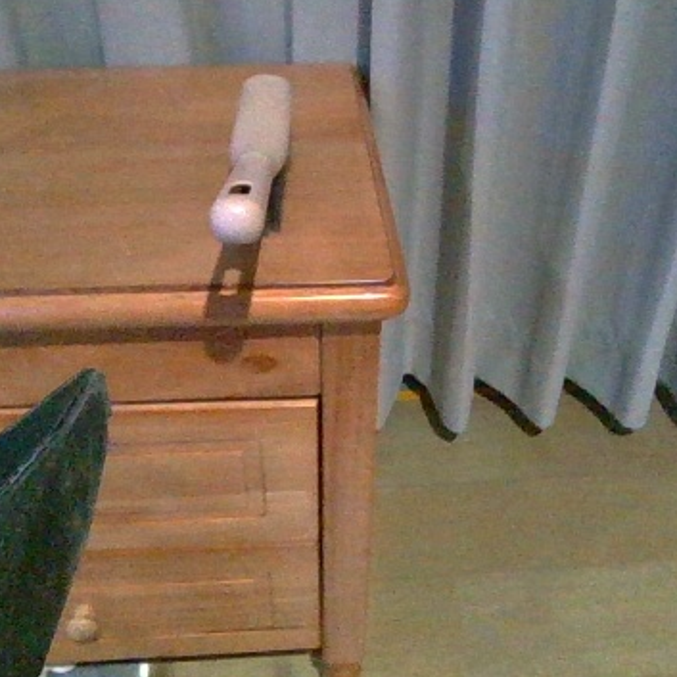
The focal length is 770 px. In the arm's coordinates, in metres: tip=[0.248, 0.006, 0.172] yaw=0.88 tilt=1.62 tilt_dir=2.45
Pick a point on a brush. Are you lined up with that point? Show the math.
Brush: at (256, 152)
Where the gripper would land if lowered vertically: below the image
Error right in the image ~ -0.065 m
Error up in the image ~ 0.336 m
Image right, in the arm's axes = (cos(yaw), sin(yaw)) = (cos(0.88), sin(0.88)) = (0.637, 0.771)
Image up, in the arm's axes = (-sin(yaw), cos(yaw)) = (-0.771, 0.637)
Move = error right * image right + error up * image up = -0.065 * (0.637, 0.771) + 0.336 * (-0.771, 0.637) = (-0.300, 0.164) m
New position = tip + move = (0.248, 0.006) + (-0.300, 0.164) = (-0.052, 0.170) m
Length of the move = sqrt((-0.300)**2 + 0.164**2) = 0.342 m
Lined up (within 0.02 m)? 0.342 >= 0.02, so no
